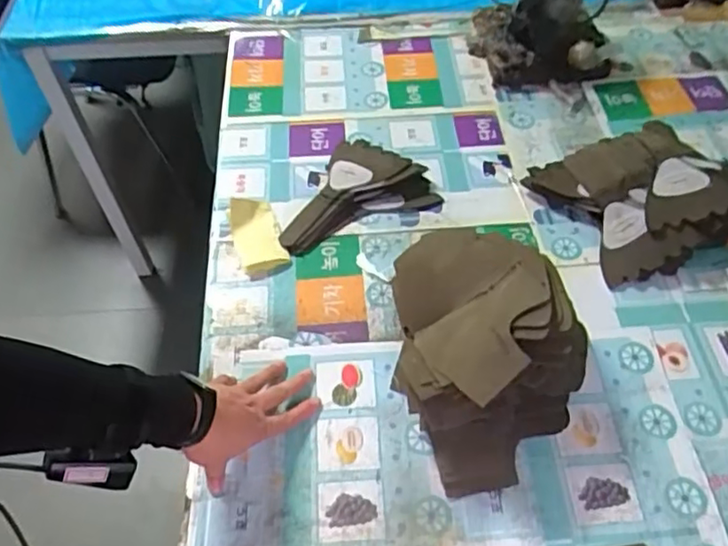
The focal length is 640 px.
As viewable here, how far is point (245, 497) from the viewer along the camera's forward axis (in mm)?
642

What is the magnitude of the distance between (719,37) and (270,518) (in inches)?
44.60

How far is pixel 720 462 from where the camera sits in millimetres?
674

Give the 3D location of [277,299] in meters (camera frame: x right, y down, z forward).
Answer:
(-0.109, 0.033, 0.812)

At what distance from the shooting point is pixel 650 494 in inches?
25.54

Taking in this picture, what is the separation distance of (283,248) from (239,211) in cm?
8.7

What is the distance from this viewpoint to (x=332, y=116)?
3.401 feet

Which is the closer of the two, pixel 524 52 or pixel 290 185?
pixel 290 185

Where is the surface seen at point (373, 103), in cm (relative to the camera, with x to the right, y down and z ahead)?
(1.6, -28.2, 106.2)

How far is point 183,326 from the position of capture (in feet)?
5.749

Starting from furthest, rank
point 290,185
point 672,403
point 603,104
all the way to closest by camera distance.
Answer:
point 603,104
point 290,185
point 672,403

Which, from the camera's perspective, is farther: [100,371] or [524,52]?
[524,52]

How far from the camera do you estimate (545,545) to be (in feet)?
2.031

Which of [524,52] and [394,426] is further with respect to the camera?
[524,52]

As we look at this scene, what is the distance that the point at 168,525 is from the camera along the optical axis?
1.322 meters

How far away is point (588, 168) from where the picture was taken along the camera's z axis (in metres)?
0.914

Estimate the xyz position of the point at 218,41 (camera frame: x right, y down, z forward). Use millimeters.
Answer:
(-282, -449, 1243)

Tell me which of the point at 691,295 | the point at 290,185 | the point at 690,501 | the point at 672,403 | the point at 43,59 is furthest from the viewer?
the point at 43,59

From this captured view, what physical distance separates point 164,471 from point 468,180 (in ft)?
2.955

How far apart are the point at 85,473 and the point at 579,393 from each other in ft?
1.657

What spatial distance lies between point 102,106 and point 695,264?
1.727 m

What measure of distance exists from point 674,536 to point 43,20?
1.387m

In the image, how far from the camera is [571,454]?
67.8 cm
